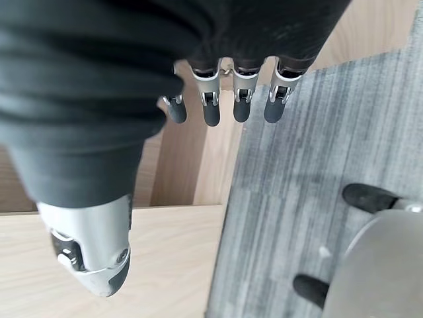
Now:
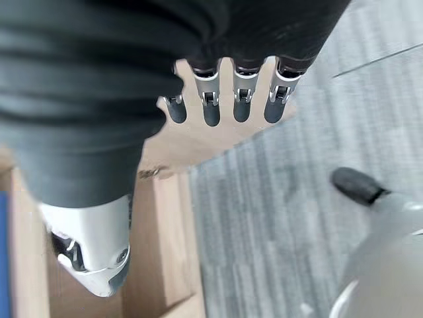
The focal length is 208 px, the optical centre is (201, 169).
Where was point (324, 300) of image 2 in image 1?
[345, 249]
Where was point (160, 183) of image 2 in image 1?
hidden
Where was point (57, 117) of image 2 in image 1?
on the gripper
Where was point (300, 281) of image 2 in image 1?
[330, 227]
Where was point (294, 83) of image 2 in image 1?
on the gripper
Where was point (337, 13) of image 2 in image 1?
on the gripper
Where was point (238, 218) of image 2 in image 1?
[289, 153]
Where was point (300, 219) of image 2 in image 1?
[359, 170]
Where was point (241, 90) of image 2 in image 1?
on the gripper
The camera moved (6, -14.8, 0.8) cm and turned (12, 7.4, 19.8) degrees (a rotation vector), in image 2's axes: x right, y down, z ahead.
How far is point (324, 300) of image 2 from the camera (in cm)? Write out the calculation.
Same point in image 1: (345, 249)
Lens distortion: small
Without the rotation = (345, 249) rotated by (-12, -7.4, -19.8) degrees = (343, 242)
Parallax in y = 242 - 300 = -58 px
Pixels from centre = 242 - 169 = 73 px
Depth = (focal length · move down - pixels from centre · move ahead) / parallax = (208 · (-14.8) - 73 · 0.8) / (-58) = (-3078.4 - 58.4) / (-58) = -3136.8 / (-58) = 54.1 cm
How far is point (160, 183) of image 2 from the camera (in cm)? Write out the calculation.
Same point in image 1: hidden, so can't triangulate
Depth by eye ≈ 79.1 cm
